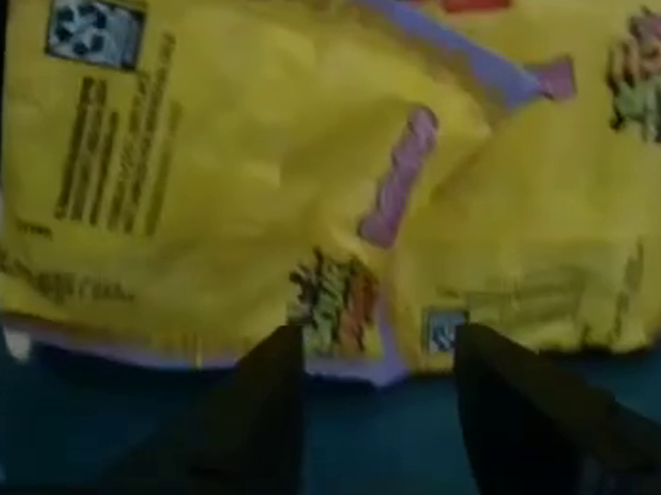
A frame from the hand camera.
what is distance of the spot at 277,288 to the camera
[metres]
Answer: approx. 0.118 m
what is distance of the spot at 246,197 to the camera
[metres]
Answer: approx. 0.110 m
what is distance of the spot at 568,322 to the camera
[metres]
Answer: approx. 0.128 m
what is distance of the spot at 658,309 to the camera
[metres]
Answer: approx. 0.130 m
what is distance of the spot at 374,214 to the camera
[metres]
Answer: approx. 0.116 m
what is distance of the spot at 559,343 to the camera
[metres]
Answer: approx. 0.129 m
